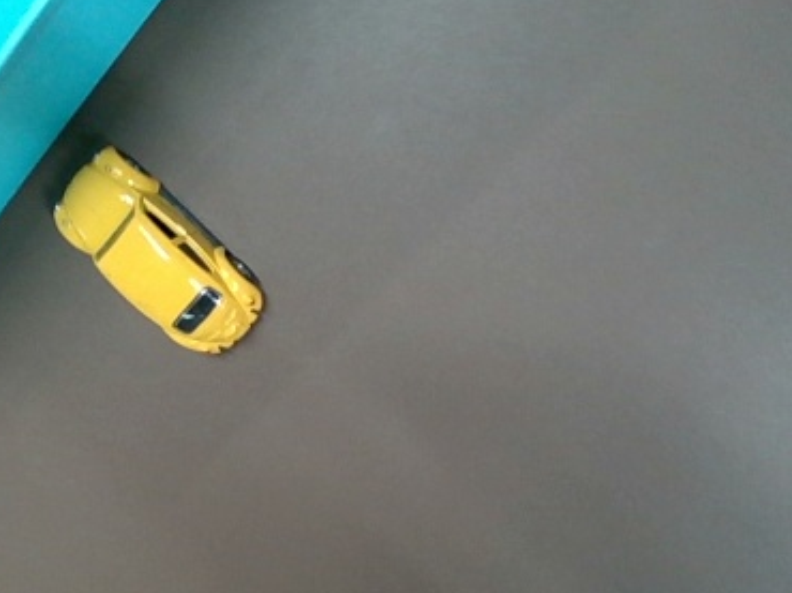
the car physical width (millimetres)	51
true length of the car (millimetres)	107
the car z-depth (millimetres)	369
